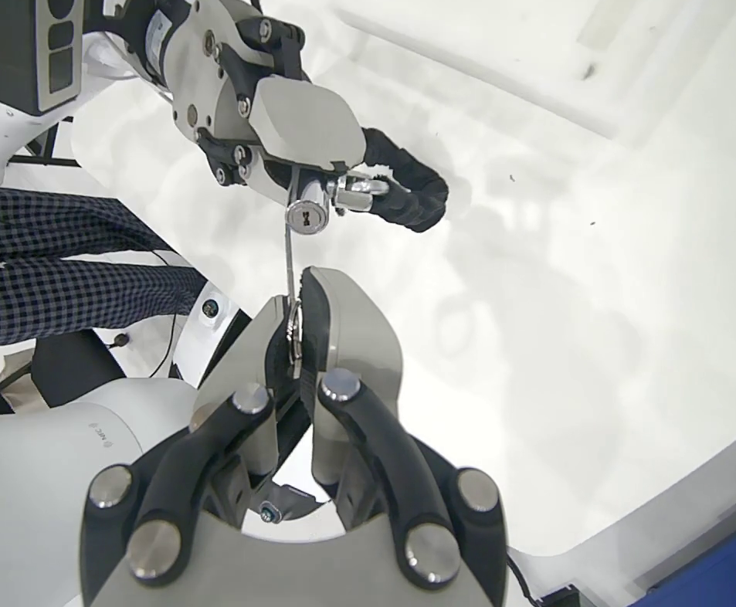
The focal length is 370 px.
Camera-to-pixel column 524, row 285 range?
Approx. 41.0 cm

Compared to pixel column 497, row 401, how much farther from the lens is pixel column 70, row 384?
Approx. 55.7 cm

Of the two, pixel column 475, row 537 and pixel column 559, row 504, which one is farther back?
Pixel column 559, row 504

What's the 3D distance pixel column 524, row 285 to pixel column 70, row 384?
Approx. 126.3 cm

Who is nearer to the camera, pixel column 208, row 213 or pixel column 18, row 506?
Pixel column 18, row 506

